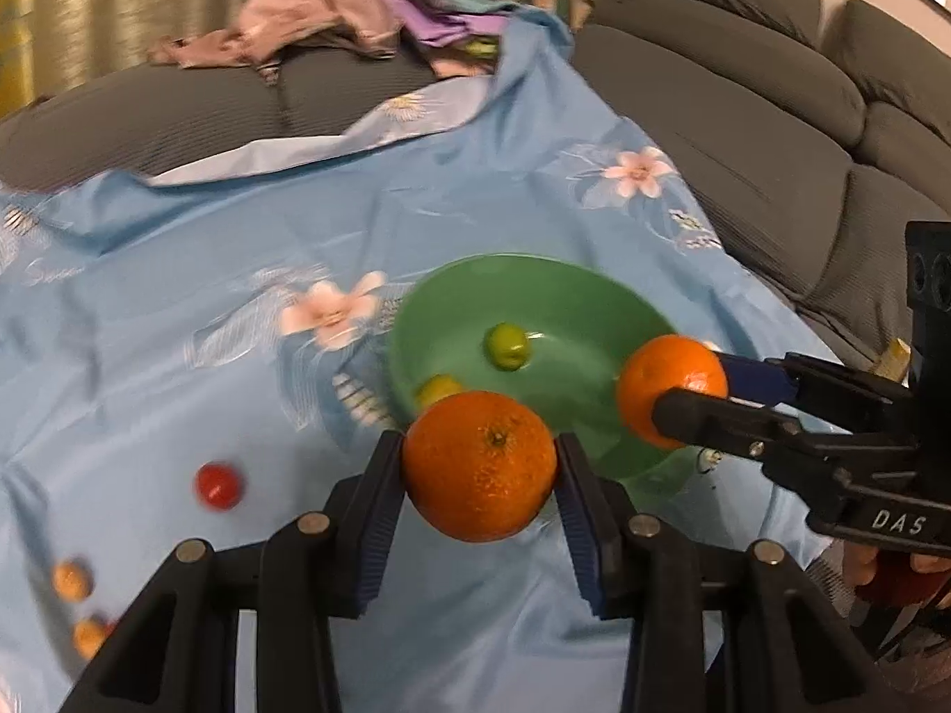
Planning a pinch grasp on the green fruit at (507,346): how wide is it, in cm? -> 3.8cm.
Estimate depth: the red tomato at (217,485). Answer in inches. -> 8.2in.
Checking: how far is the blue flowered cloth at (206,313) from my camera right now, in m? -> 0.320m.
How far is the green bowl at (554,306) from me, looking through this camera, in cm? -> 35.3cm.
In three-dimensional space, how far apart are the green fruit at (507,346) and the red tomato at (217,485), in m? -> 0.230m.
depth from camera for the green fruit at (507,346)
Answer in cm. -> 32.9cm.
